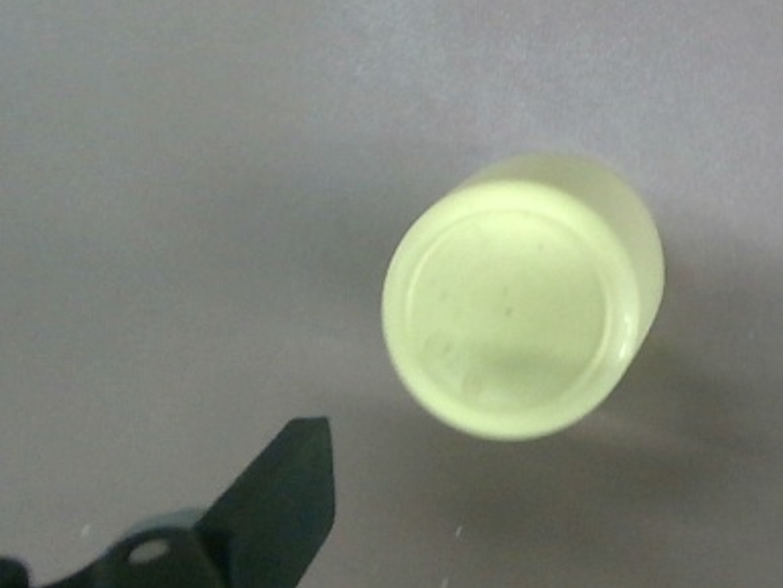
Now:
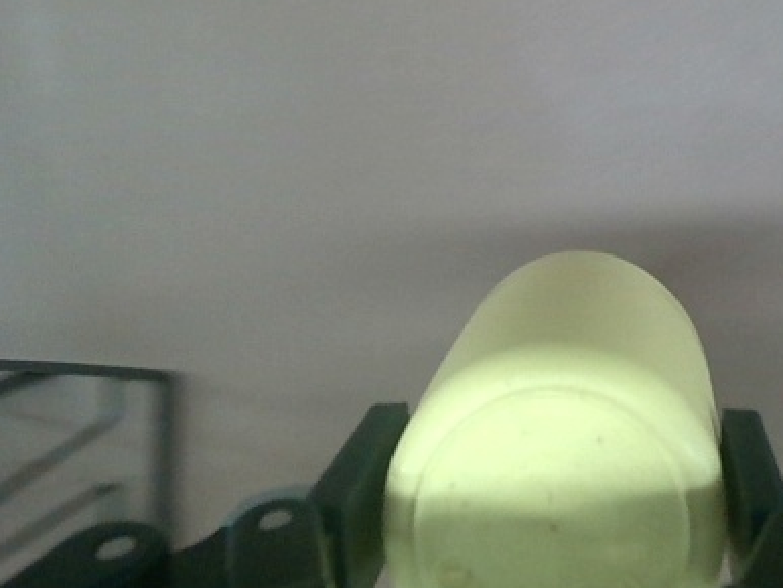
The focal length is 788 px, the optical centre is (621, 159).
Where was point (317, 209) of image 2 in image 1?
out of view
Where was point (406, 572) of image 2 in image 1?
moved
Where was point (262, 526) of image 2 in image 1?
on the gripper
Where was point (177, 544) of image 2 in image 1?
on the gripper
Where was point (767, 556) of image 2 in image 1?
on the gripper
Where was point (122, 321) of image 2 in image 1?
out of view
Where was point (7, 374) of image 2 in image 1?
out of view
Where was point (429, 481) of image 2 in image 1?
moved
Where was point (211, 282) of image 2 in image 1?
out of view
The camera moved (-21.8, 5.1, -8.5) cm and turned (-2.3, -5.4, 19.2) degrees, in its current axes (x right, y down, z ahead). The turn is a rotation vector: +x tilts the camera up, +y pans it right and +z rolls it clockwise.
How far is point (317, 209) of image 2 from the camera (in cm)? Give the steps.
In image 1: out of view, so can't triangulate
Depth: about 37.0 cm
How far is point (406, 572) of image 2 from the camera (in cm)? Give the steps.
In image 1: it moved, so can't triangulate
Depth: about 12.3 cm
